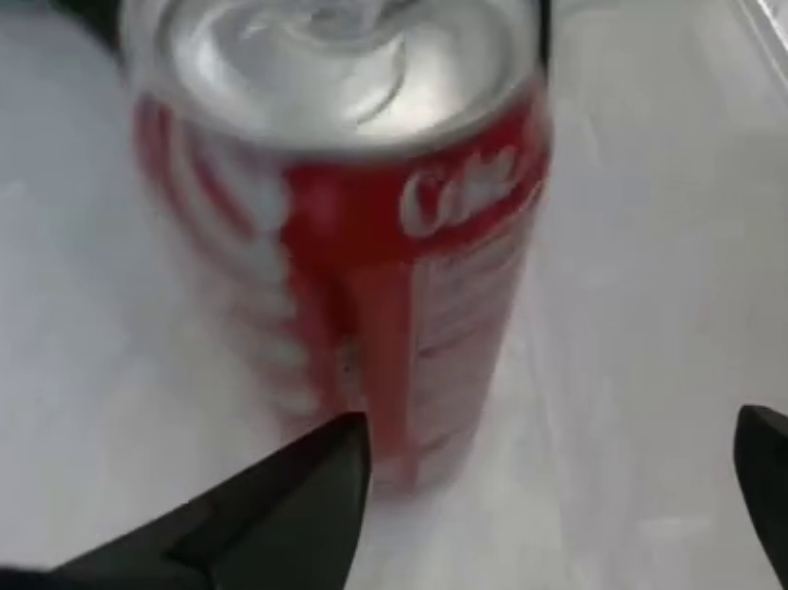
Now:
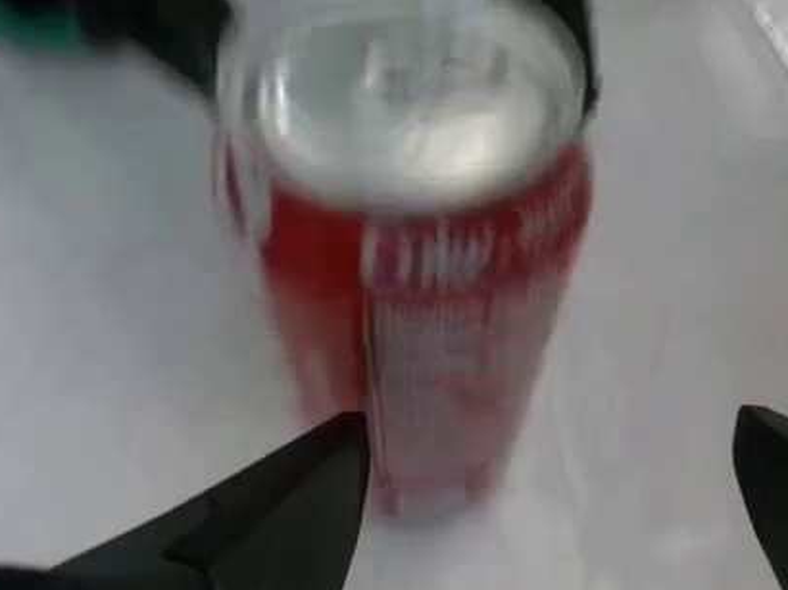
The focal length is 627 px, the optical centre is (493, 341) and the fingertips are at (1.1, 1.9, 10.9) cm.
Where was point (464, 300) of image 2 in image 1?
[414, 256]
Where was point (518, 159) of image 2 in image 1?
[466, 104]
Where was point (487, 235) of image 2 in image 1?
[437, 186]
